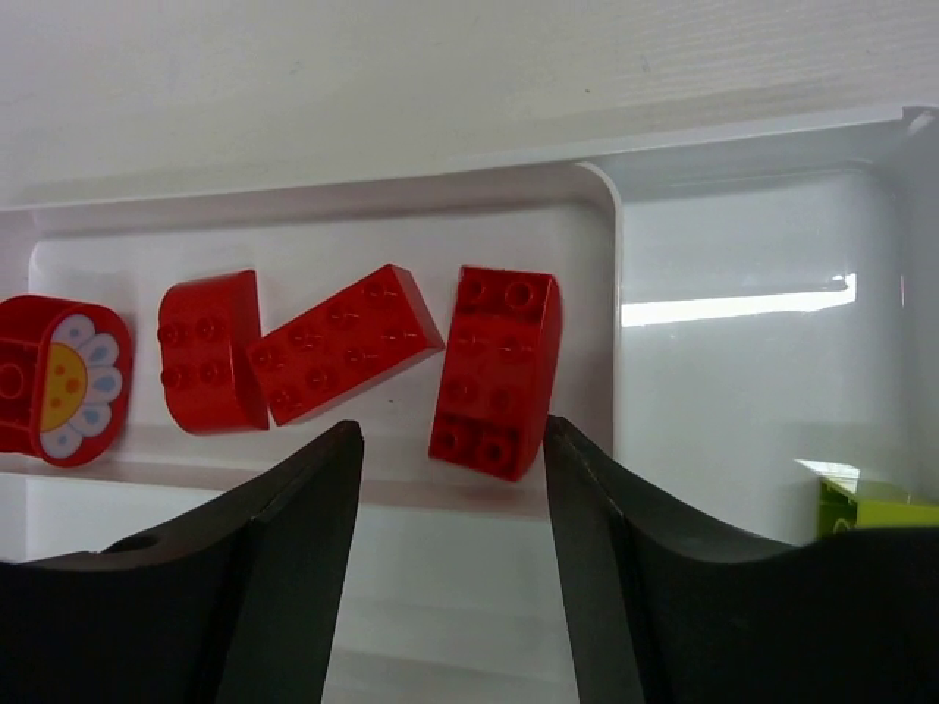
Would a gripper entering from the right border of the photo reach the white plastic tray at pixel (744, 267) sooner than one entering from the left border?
yes
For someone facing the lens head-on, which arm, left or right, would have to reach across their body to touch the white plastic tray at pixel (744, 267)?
right
